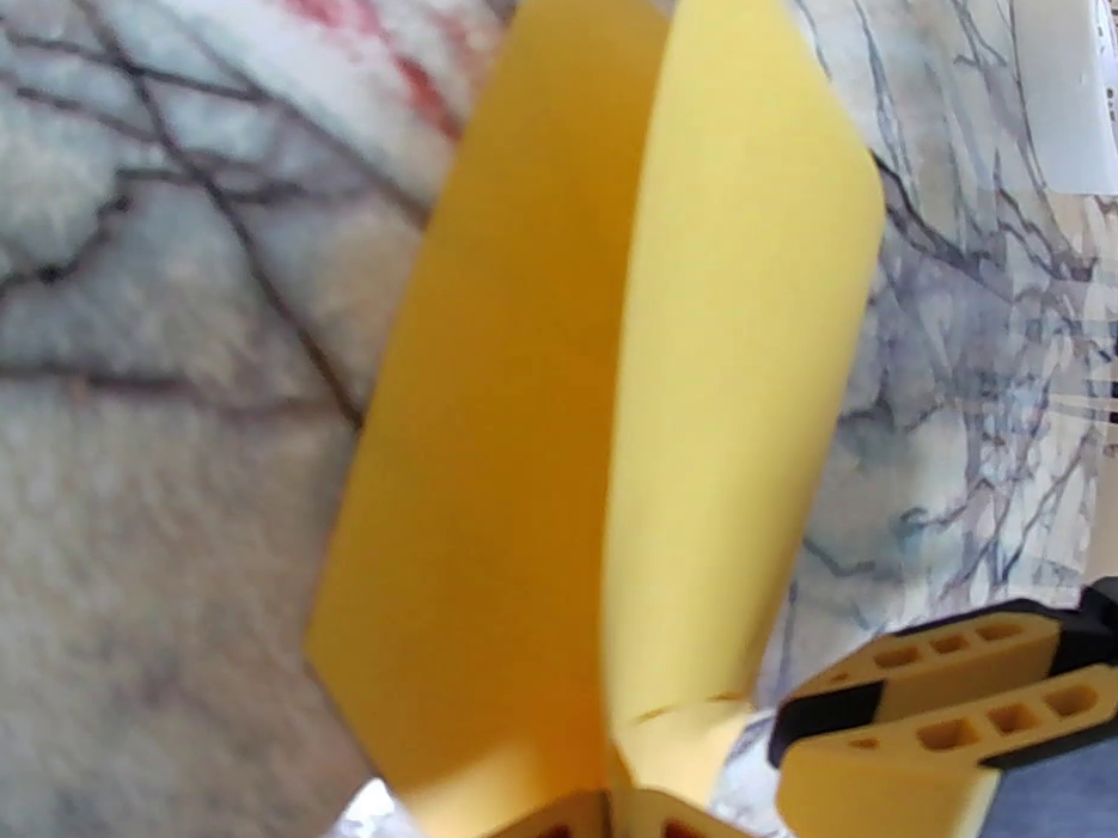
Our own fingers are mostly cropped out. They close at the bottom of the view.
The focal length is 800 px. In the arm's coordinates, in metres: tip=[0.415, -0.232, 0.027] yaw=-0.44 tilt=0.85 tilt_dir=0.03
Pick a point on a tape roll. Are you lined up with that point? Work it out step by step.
Tape roll: at (1064, 29)
Where the gripper would land, going straight down: (481, 747)
Error right in the image ≈ 0.261 m
Error up in the image ≈ 0.187 m
Image right, in the arm's axes = (cos(yaw), sin(yaw)) = (cos(-0.44), sin(-0.44)) = (0.905, -0.426)
Image up, in the arm's axes = (-sin(yaw), cos(yaw)) = (0.426, 0.905)
Move = error right · image right + error up · image up = 0.261 · (0.905, -0.426) + 0.187 · (0.426, 0.905) = (0.316, 0.058) m
Goal = tip + move = (0.415, -0.232) + (0.316, 0.058) = (0.731, -0.174) m
Distance to move = √(0.316² + 0.058²) = 0.321 m
Lined up (within 0.02 m)? 0.321 ≥ 0.02, so no
